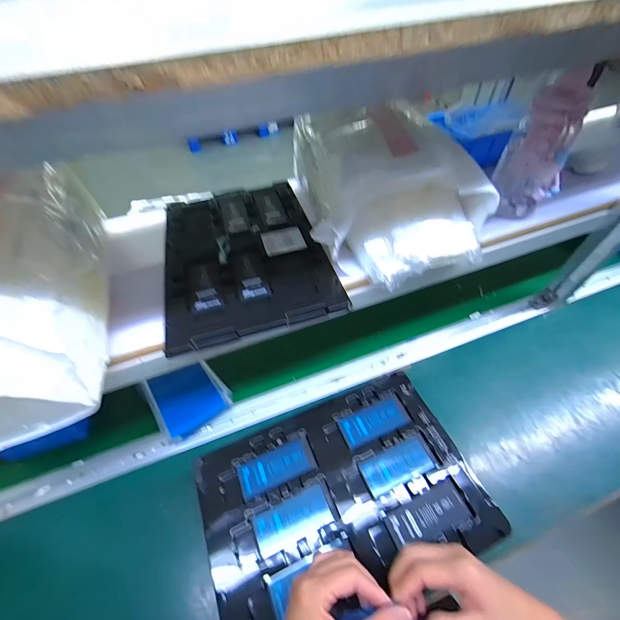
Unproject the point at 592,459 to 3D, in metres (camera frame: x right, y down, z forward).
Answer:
(0.446, 0.235, 0.473)

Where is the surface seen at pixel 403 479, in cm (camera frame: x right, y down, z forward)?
(12.0, 21.9, 38.7)

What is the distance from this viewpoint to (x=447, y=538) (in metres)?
0.348

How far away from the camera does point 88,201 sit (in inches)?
16.48

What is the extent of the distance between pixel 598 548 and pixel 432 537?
1.197 m

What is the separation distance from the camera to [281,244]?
0.452 m

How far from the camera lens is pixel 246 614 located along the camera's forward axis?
0.311 meters

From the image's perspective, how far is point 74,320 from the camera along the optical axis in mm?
296

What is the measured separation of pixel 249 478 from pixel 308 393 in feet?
0.628

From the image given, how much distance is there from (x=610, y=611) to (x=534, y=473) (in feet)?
3.695

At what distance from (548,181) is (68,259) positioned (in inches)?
23.77

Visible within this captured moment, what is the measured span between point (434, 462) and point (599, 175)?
0.547m

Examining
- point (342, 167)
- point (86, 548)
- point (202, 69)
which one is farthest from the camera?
point (86, 548)

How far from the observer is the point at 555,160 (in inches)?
15.35

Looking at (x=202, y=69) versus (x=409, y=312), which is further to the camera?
(x=409, y=312)

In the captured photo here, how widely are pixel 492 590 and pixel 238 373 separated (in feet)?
1.535

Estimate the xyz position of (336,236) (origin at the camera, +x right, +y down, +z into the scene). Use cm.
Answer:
(3.1, -8.8, 35.9)

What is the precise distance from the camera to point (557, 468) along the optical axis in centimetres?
46.9

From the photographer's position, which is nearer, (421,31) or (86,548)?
(421,31)

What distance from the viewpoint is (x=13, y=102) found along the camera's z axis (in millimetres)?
143

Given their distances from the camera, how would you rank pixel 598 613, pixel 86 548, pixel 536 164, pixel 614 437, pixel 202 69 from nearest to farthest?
pixel 202 69, pixel 536 164, pixel 614 437, pixel 86 548, pixel 598 613

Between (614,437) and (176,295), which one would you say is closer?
(176,295)

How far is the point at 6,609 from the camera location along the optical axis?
47.4cm
